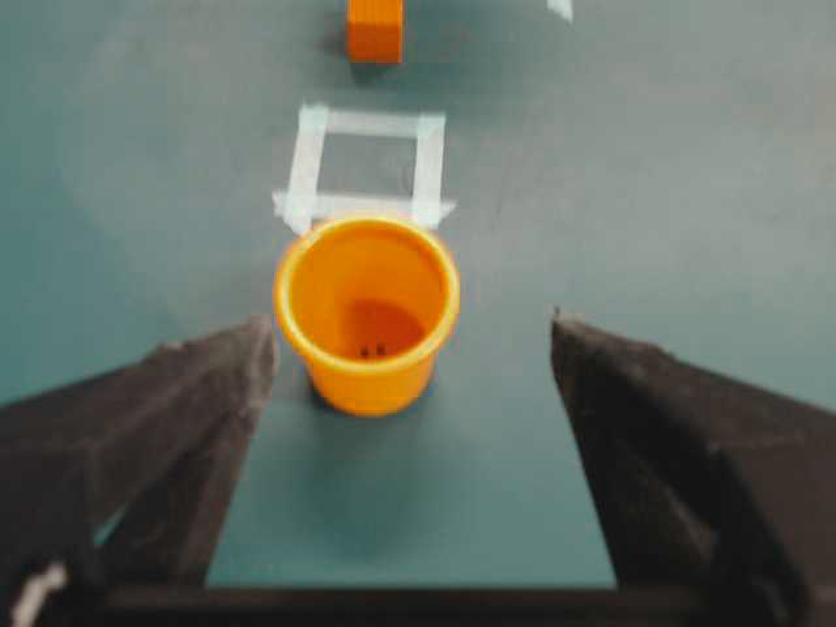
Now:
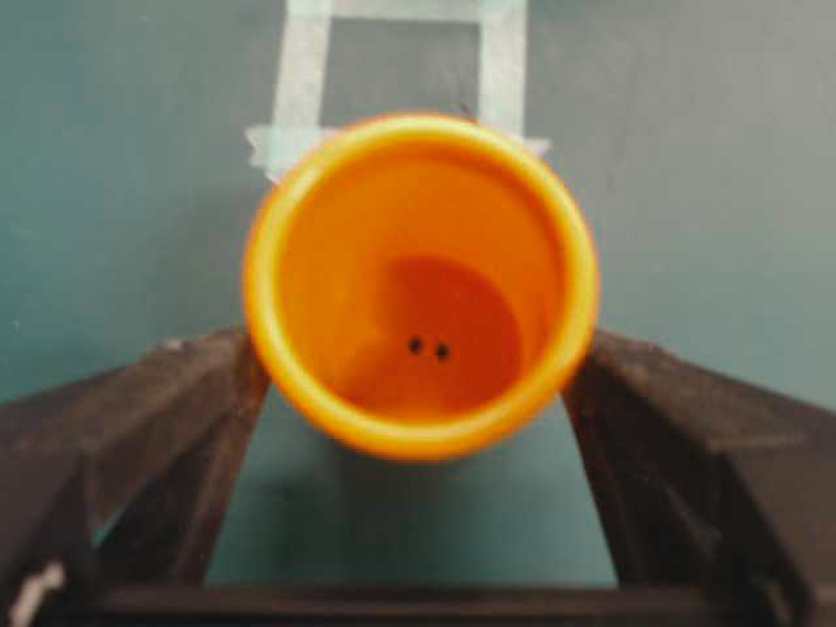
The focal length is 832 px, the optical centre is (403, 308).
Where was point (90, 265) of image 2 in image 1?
[177, 270]
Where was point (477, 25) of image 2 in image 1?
[415, 139]
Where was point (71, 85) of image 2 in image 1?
[163, 167]
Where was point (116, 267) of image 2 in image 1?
[193, 271]
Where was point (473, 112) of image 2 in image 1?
[411, 189]
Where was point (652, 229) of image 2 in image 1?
[514, 256]
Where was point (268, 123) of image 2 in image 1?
[285, 191]
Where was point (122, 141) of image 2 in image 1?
[196, 200]
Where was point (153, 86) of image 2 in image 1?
[215, 169]
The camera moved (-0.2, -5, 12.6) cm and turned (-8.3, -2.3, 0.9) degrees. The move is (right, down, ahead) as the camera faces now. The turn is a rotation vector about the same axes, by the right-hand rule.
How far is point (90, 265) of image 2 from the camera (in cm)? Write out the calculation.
Same point in image 1: (177, 270)
Lens distortion: small
Corrected for the turn = (177, 270) rotated by (8.3, 2.3, -0.9) degrees = (208, 152)
Shift in x = 208 - 90 = 118 px
Pixels from centre = 208 - 403 = -195 px
Depth = (focal length * move right - pixels from centre * move ahead) / shift = (832 * (-0.2) - (-195) * 12.6) / 118 = (-166.4 - (-2457)) / 118 = 2290.6 / 118 = 19.4 cm
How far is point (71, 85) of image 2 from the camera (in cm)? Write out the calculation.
Same point in image 1: (163, 167)
Lens distortion: small
Corrected for the turn = (163, 167) rotated by (8.3, 2.3, -0.9) degrees = (188, 45)
Shift in x = 188 - 71 = 117 px
Pixels from centre = 188 - 403 = -215 px
Depth = (focal length * move right - pixels from centre * move ahead) / shift = (832 * (-0.2) - (-215) * 12.6) / 117 = (-166.4 - (-2709)) / 117 = 2542.6 / 117 = 21.7 cm
